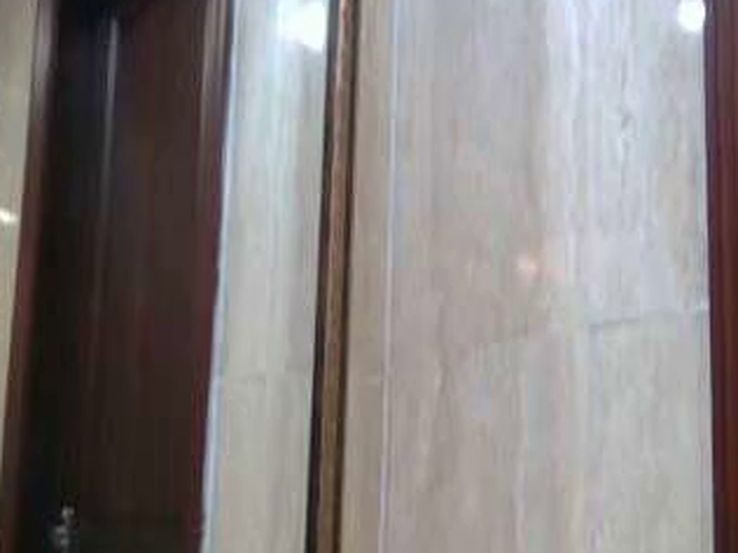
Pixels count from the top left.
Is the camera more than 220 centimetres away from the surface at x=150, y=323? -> no
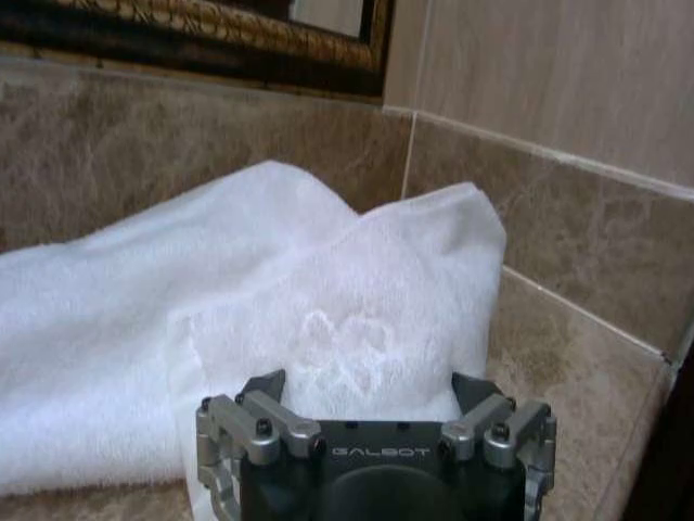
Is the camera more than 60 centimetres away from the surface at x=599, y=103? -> no
